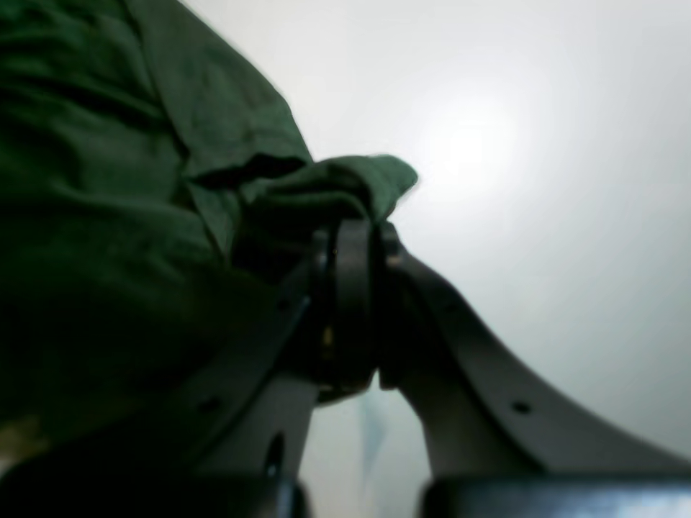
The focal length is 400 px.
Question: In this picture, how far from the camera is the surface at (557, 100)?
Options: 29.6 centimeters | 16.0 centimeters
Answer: 29.6 centimeters

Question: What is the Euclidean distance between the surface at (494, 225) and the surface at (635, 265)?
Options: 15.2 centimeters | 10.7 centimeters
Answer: 10.7 centimeters

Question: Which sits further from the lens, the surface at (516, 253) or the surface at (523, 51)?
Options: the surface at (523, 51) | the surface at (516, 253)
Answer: the surface at (523, 51)

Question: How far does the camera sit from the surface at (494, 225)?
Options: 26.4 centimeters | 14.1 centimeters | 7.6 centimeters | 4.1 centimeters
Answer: 26.4 centimeters

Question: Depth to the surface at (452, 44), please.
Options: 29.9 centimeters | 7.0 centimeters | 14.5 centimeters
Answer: 29.9 centimeters

